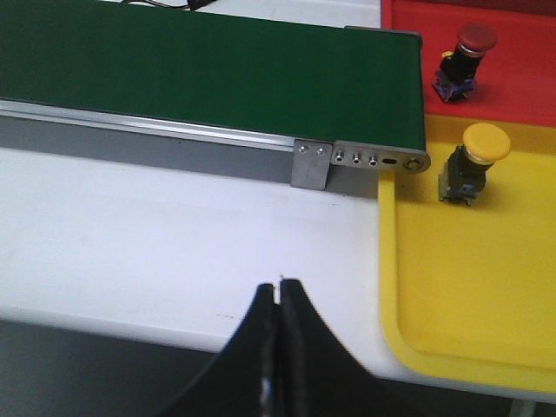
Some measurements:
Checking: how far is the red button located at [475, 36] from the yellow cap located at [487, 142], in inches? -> ~5.3 inches
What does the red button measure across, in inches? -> ~1.4 inches
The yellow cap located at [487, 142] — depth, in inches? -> ~13.6 inches
